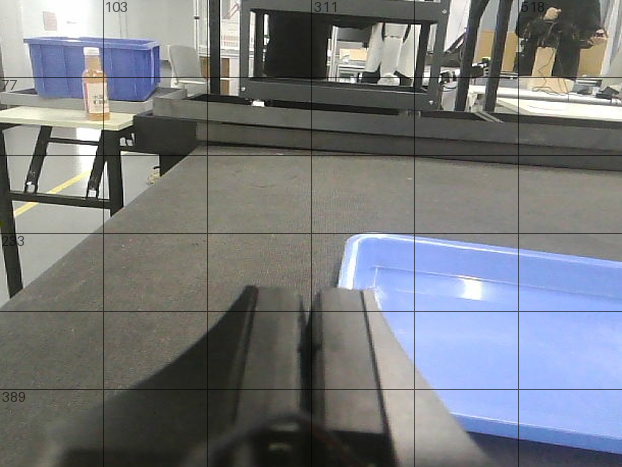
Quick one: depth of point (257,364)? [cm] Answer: Approximately 8.2 cm.
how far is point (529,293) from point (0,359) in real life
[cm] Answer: Close to 45.9 cm.
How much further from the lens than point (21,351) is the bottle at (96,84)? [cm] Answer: by 105.8 cm
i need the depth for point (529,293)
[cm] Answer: About 50.7 cm from the camera.
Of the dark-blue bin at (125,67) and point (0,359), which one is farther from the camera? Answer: the dark-blue bin at (125,67)
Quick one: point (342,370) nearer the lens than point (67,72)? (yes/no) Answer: yes
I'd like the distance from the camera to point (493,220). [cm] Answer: Roughly 69.3 cm from the viewpoint.
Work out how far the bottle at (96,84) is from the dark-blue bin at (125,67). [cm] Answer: Somewhere around 13.7 cm.
